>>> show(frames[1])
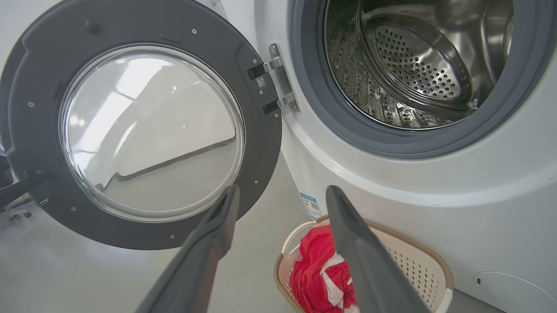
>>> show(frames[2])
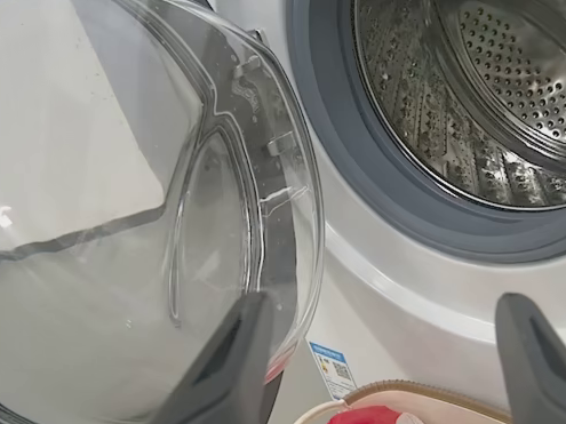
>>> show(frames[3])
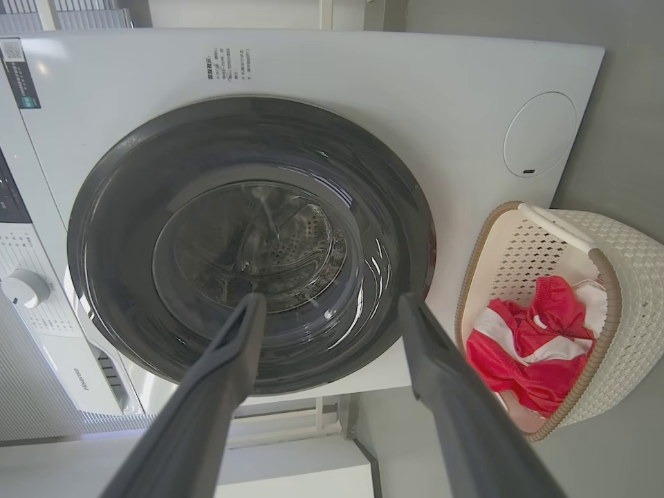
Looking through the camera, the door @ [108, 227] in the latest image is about 14.0 inches away.
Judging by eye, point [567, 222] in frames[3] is 14.2 inches from the camera.
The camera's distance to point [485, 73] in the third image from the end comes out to 16.8 inches.
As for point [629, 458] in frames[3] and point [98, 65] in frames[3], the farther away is point [629, 458] in frames[3].
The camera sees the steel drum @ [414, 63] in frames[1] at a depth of 20.3 inches.
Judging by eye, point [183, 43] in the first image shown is 13.0 inches from the camera.
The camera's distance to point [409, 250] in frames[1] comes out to 15.2 inches.
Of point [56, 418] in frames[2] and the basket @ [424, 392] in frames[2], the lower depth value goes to point [56, 418] in frames[2].
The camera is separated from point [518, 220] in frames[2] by 17.5 inches.
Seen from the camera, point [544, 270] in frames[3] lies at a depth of 19.7 inches.
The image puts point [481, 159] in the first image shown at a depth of 10.1 inches.
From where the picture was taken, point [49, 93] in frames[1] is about 11.2 inches away.
